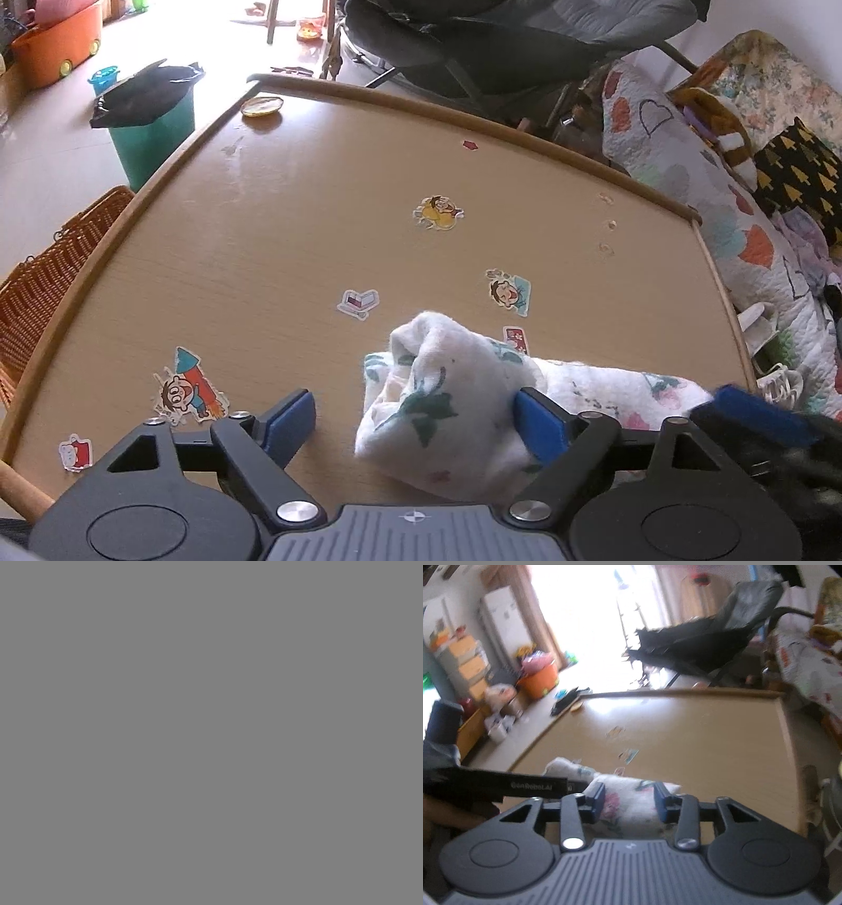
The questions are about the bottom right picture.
need distance the point at x=589, y=607 to the orange tub seen at x=538, y=680
No need to be exact. -> Approximately 176 centimeters
At what distance from the camera does the point at x=589, y=607 appear? No need to be exact. -> Approximately 271 centimeters
Looking at this photo, what's the depth of the orange tub seen at x=538, y=680? No need to be exact. -> Approximately 201 centimeters
Which is further into the scene, the point at x=600, y=609 or the point at x=696, y=723? -> The point at x=600, y=609
How far is the point at x=467, y=718 from where the picture was taken? No need to be exact. -> Approximately 151 centimeters
Between the point at x=520, y=692 and the point at x=562, y=699, which is nearer the lens? -> The point at x=562, y=699
Tell me the distance between the camera and the point at x=610, y=618. No need to be exact. -> Approximately 284 centimeters
What is the direct line distance between the point at x=696, y=723 and the point at x=600, y=609? No need to be exact. -> Approximately 337 centimeters
